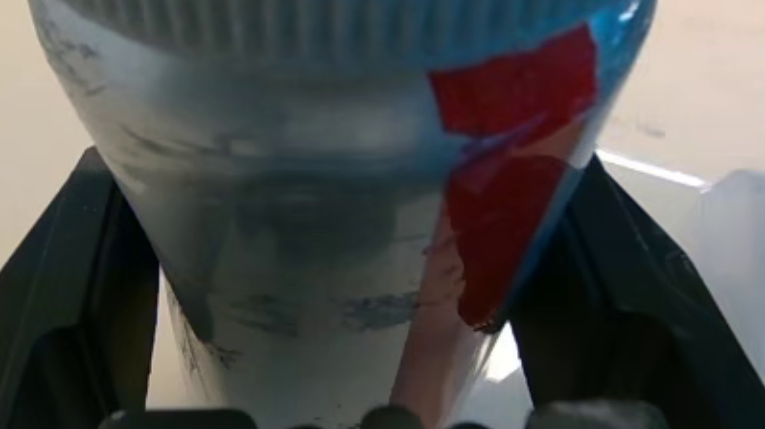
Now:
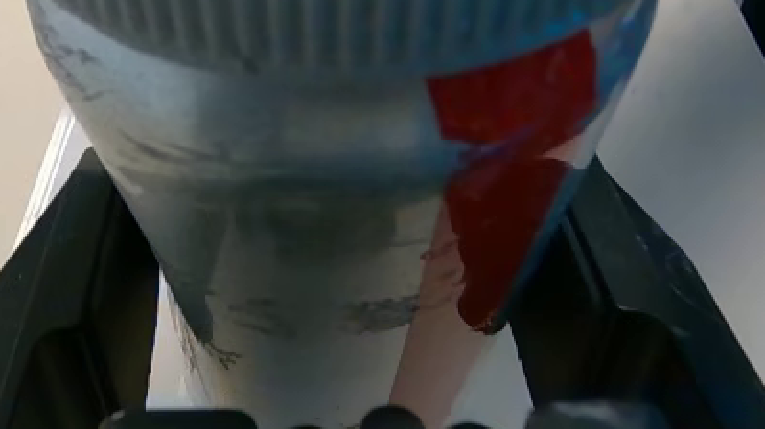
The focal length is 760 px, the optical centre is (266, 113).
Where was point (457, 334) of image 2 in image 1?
on the gripper
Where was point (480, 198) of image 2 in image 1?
on the gripper
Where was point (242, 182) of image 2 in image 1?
on the gripper
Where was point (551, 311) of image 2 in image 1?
on the gripper
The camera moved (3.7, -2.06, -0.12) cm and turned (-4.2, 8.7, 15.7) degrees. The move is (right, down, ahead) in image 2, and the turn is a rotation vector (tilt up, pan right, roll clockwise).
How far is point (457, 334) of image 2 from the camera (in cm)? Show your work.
Match in image 1: it moves with the camera, so can't triangulate
Depth ≈ 9.1 cm
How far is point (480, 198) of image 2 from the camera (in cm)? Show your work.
Match in image 1: it moves with the camera, so can't triangulate
Depth ≈ 6.7 cm
